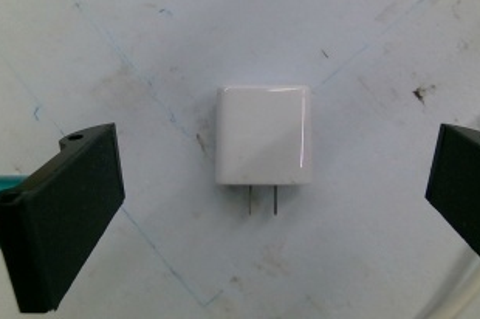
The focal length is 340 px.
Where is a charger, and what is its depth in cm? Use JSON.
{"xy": [265, 135], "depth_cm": 16.4}
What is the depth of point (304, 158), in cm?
16.3
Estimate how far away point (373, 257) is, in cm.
18.2
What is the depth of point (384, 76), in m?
0.191
